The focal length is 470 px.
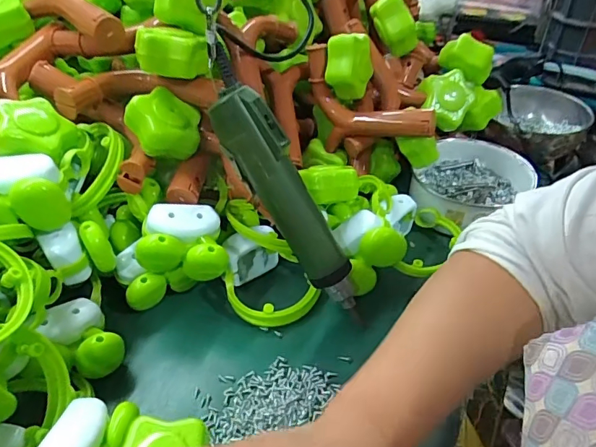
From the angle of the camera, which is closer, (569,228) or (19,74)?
(569,228)

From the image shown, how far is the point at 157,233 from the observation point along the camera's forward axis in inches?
16.59

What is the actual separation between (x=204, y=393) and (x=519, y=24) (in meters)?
0.752

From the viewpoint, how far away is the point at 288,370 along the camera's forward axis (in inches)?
16.58

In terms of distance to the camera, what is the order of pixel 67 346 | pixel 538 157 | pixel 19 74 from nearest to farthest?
pixel 67 346
pixel 19 74
pixel 538 157

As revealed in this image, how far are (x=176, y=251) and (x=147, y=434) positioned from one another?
7.02 inches

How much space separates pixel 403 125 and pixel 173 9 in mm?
256

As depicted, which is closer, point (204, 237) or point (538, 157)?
point (204, 237)

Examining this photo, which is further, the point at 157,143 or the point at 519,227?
the point at 157,143

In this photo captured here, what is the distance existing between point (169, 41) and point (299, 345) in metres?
0.294

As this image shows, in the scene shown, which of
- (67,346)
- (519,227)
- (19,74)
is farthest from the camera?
(19,74)

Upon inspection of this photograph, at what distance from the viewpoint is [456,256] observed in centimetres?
36.5

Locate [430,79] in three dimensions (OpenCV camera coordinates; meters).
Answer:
(0.156, -0.168, 0.572)

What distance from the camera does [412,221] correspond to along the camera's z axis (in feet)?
1.829

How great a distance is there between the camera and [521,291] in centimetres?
32.6

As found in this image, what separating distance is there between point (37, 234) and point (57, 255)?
29 millimetres

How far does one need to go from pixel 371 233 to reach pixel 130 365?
0.863ft

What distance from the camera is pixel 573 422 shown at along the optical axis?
21.7 centimetres

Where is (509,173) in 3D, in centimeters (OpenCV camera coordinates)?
(26.5, -6.1, 60.0)

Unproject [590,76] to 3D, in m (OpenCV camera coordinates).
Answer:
(0.398, -0.197, 0.665)

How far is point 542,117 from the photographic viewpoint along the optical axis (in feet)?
2.236

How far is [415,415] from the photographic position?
272 mm

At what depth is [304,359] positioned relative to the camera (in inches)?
16.97
